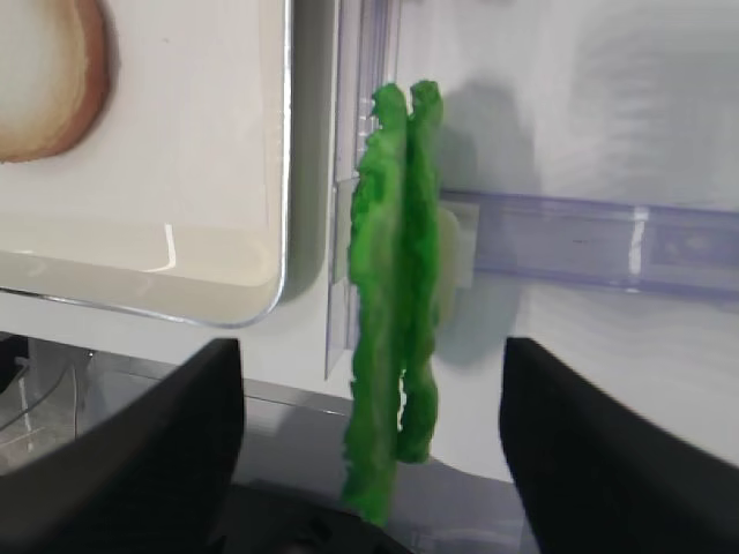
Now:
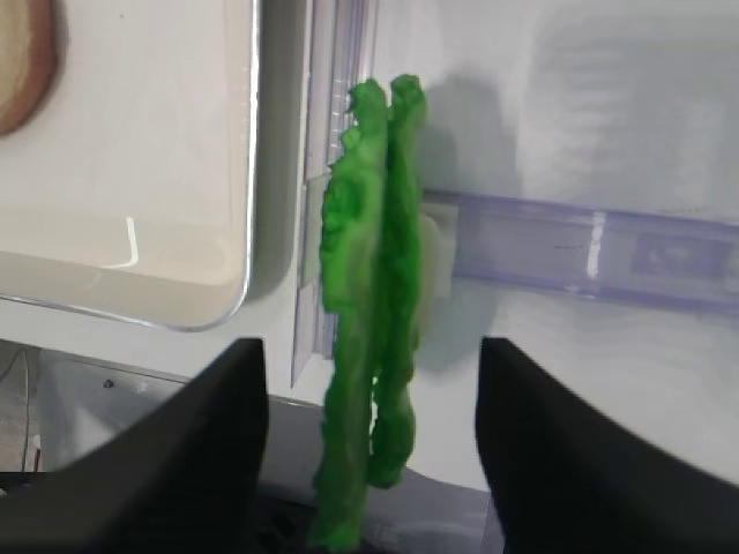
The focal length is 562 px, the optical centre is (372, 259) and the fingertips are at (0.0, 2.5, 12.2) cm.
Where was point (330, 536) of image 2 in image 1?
[359, 497]
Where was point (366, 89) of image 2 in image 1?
[386, 91]
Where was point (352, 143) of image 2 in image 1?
[375, 139]
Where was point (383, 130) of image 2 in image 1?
[403, 127]
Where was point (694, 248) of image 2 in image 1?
[713, 238]
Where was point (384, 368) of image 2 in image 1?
[407, 343]
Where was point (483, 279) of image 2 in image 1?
[504, 274]
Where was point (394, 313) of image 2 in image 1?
[415, 292]
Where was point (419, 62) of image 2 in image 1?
[440, 70]
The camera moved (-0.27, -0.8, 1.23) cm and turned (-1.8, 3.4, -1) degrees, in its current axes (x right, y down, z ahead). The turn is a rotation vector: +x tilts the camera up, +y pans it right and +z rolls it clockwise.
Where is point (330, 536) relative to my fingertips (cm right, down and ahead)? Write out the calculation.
Same point in image 1: (359, 497)
Lens distortion: small
Without the rotation = (359, 497) rotated by (1.8, -3.4, 1) degrees = (322, 477)
Parallax in y = 477 − 536 = -59 px
Pixels from centre = 477 − 259 = 218 px
Depth = (focal length × move down − pixels from centre × move ahead) ÷ parallax = (562 × (-0.8) − 218 × 1.23) ÷ (-59) = (-449.6 − 268.14) ÷ (-59) = -717.74 ÷ (-59) = 12.2 cm
Right of the camera = (x − centre x) × depth ÷ focal length = (330 − 372) × 12.2 ÷ 562 = -0.9 cm
Down from the camera = (y − centre y) × depth ÷ focal length = (536 − 259) × 12.2 ÷ 562 = 6.0 cm
From the fingertips = (right, down, depth) − fingertips = (-0.9, 6.0, 12.2) − (0.0, 2.5, 12.2) = (-0.9, 3.5, 0.0) cm
If I closed now, would that point be between the fingertips? no
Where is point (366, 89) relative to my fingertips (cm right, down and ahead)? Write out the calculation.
Same point in image 1: (386, 91)
Lens distortion: small
Without the rotation = (386, 91) rotated by (1.8, -3.4, 1) degrees = (356, 72)
Parallax in y = 72 − 89 = -17 px
Pixels from centre = 72 − 259 = -187 px
Depth = (focal length × move down − pixels from centre × move ahead) ÷ parallax = (562 × (-0.8) − (-187) × 1.23) ÷ (-17) = (-449.6 − (-230.01)) ÷ (-17) = -219.59 ÷ (-17) = 12.9 cm
Right of the camera = (x − centre x) × depth ÷ focal length = (366 − 372) × 12.9 ÷ 562 = -0.1 cm
Down from the camera = (y − centre y) × depth ÷ focal length = (89 − 259) × 12.9 ÷ 562 = -3.9 cm
From the fingertips = (right, down, depth) − fingertips = (-0.1, -3.9, 12.9) − (0.0, 2.5, 12.2) = (-0.1, -6.4, 0.7) cm
If I closed now, would that point be between the fingertips? no
